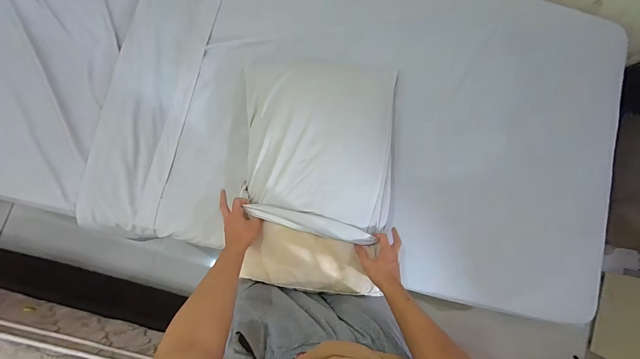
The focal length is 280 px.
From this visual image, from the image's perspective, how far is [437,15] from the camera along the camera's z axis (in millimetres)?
942

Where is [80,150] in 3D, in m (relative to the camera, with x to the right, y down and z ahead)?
(-0.660, -0.081, 0.764)

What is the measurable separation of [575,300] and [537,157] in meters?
0.45

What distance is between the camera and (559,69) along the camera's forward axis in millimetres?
858

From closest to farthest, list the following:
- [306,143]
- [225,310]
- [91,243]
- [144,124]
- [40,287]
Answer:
[225,310] → [306,143] → [144,124] → [40,287] → [91,243]

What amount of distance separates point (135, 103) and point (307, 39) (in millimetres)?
544

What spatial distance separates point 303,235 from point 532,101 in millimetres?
860

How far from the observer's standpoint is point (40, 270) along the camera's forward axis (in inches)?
45.09

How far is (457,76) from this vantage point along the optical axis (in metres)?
0.92

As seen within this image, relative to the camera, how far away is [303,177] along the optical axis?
2.195 feet

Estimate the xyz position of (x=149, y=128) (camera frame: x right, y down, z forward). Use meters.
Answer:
(-0.476, -0.143, 0.775)

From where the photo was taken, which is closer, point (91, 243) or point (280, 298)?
point (280, 298)

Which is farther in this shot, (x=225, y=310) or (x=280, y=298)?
(x=280, y=298)

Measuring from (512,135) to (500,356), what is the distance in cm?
114.1

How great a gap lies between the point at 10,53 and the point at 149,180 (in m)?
0.55

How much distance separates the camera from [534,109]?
902mm

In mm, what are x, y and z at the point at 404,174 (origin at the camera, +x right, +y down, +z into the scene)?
(322, -19, 1057)

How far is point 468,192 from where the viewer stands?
982 millimetres

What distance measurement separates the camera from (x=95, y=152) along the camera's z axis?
0.76 m

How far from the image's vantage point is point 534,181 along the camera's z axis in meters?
0.92

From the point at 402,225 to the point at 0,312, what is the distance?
4.128 ft

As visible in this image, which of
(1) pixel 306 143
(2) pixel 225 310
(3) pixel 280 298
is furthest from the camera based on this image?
(1) pixel 306 143

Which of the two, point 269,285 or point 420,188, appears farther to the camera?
point 420,188
